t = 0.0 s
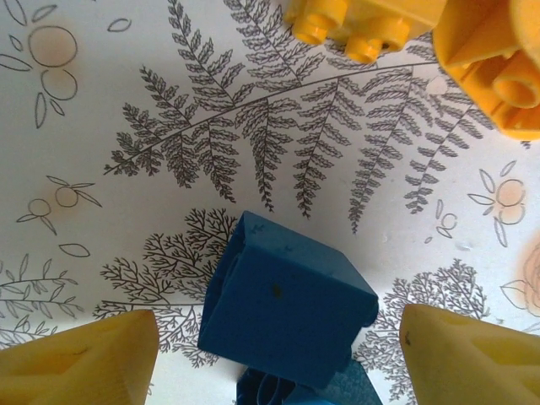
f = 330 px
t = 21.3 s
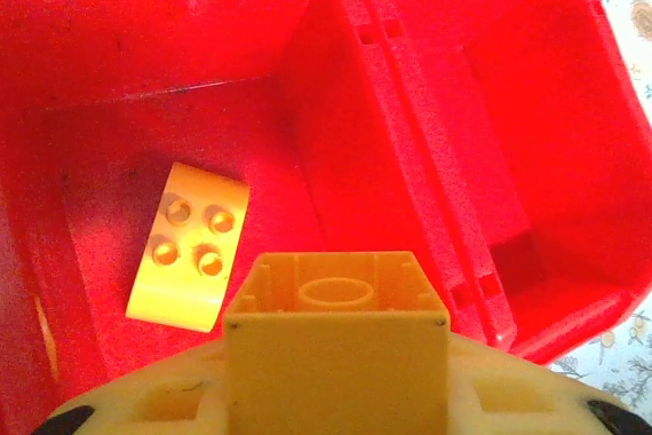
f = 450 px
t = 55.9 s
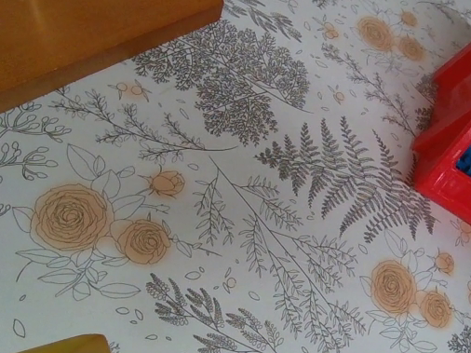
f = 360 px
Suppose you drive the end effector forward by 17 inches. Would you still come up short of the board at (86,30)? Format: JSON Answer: {"result": false}
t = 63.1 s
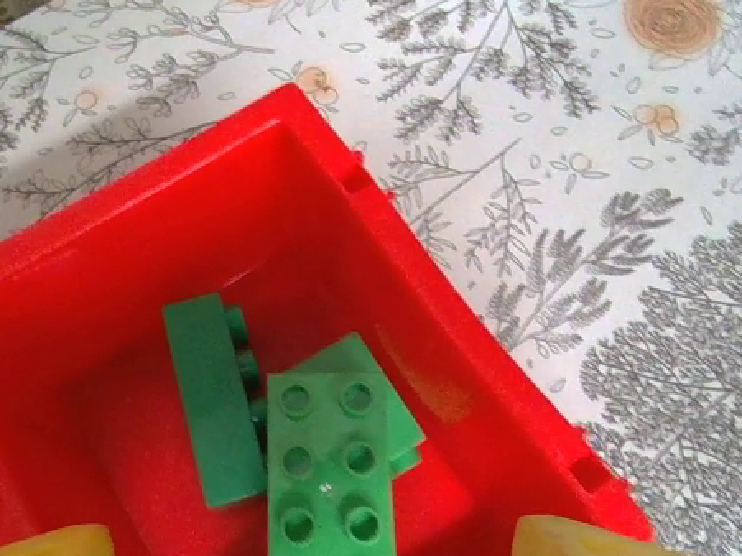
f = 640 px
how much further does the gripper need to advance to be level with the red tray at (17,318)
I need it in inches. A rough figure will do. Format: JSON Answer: {"result_in": 3}
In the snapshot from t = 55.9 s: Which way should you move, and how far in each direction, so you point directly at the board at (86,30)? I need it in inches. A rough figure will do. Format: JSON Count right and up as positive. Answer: {"right_in": -5, "up_in": 3}
